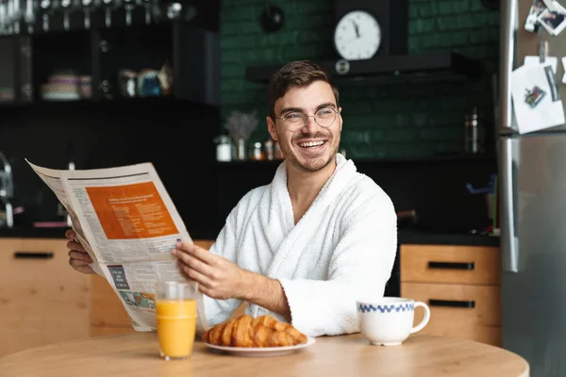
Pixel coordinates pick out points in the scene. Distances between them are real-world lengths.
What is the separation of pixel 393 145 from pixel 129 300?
2776 millimetres

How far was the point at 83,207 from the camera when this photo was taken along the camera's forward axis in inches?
67.9

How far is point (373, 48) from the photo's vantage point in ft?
13.8

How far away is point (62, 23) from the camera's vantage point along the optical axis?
4922mm

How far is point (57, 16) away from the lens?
4.93 metres

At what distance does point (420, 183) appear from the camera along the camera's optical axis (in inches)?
174

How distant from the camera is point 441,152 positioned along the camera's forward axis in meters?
4.32

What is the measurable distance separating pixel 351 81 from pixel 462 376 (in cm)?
301

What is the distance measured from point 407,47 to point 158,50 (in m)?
1.40

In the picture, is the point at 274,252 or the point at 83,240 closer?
the point at 83,240

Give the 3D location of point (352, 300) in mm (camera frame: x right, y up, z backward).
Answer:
(149, -241, -1892)

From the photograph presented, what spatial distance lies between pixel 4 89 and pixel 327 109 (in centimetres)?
334

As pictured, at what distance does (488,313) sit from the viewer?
11.9 feet

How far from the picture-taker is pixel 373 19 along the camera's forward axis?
422 centimetres

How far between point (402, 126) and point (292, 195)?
2.25 metres

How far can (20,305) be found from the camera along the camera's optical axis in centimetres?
452

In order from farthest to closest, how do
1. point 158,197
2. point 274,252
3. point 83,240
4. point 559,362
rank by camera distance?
1. point 559,362
2. point 274,252
3. point 83,240
4. point 158,197

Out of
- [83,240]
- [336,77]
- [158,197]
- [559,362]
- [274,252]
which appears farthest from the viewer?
[336,77]

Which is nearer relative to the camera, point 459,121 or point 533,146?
point 533,146

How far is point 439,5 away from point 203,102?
4.39 ft

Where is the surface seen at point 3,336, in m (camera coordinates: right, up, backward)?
(-1.45, -0.77, -4.55)

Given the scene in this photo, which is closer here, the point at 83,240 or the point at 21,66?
the point at 83,240

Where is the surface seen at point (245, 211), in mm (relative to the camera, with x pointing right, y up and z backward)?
(-102, -63, -2402)
